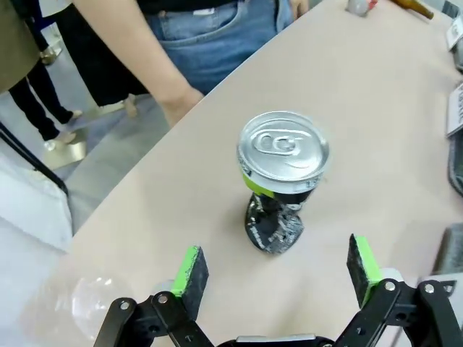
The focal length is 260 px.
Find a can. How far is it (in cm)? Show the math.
Pixel: (283, 152)
Edges: (245, 182), (318, 182)
Size in the image = 318 - 245 = 73 px
Actual size: about 4.2 cm
Distance = focal length * actual size / size in the image = 260 * 4.2 / 73 = 15.0 cm
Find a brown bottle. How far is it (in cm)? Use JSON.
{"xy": [420, 10], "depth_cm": 46.1}
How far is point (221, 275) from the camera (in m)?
0.235
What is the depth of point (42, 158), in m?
1.483
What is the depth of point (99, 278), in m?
0.239
